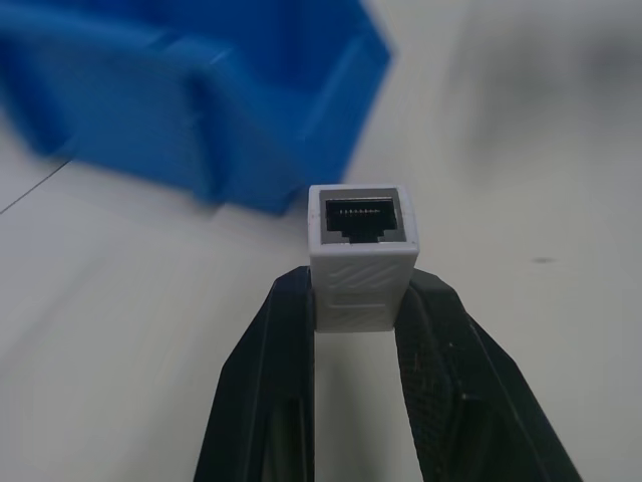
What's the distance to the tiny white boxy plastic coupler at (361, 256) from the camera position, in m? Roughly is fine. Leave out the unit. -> 0.08
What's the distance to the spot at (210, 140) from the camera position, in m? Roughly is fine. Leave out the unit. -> 0.15
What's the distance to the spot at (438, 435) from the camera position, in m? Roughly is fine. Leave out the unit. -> 0.06
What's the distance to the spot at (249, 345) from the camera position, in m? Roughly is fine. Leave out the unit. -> 0.07
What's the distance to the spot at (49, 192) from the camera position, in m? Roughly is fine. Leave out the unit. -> 0.19
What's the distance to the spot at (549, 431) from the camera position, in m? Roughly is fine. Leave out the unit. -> 0.06
